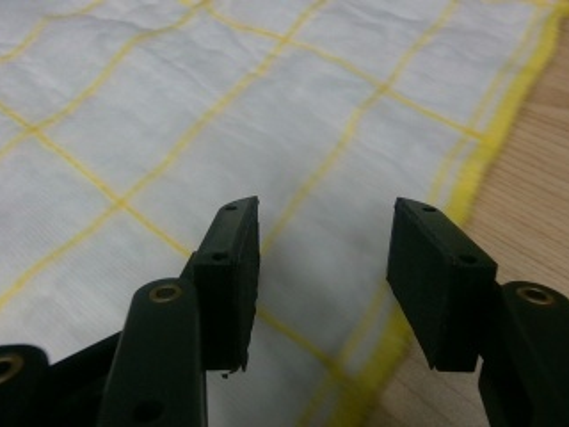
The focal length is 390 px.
> Work out how far the cloth @ <89, 114> is from the camera's viewpoint.
1. 301 millimeters
2. 144 millimeters
3. 208 millimeters
4. 434 millimeters
2.
> So how far is point <528, 169> from the cloth @ <89, 114>?
1. 159 millimeters
2. 239 millimeters
3. 358 millimeters
1.
> What distance is point <361, 86> from the camera at?
1. 626 millimeters
2. 308 millimeters
3. 75 millimeters
4. 151 millimeters
4.
